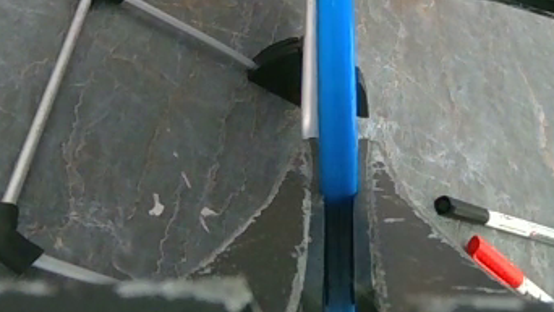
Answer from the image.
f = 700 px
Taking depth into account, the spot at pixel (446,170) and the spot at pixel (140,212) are 23.6 centimetres apart.
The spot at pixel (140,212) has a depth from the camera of 29.7 centimetres.
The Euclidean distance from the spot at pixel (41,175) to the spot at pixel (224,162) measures 9.0 centimetres.
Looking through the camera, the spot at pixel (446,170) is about 46.3 centimetres away.
